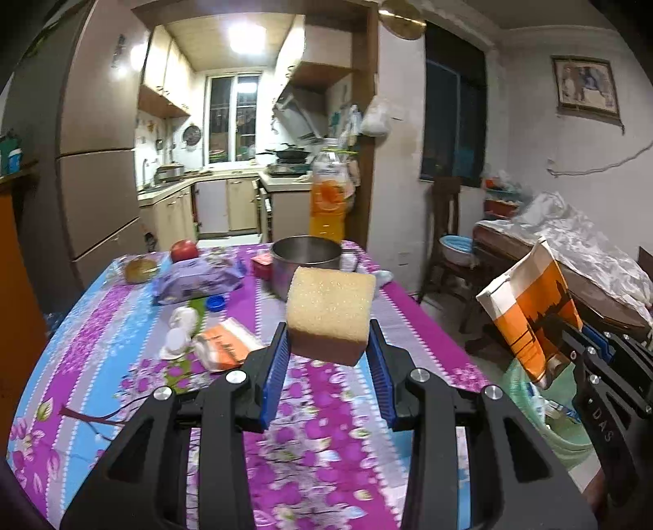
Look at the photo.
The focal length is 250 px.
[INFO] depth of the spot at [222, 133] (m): 2.9
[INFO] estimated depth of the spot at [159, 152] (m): 2.4
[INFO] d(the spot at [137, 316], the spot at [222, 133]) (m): 3.4
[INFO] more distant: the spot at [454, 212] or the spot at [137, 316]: spot at [454, 212]
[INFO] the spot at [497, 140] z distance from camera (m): 1.7
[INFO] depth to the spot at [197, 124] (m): 2.6
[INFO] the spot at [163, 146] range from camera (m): 2.4
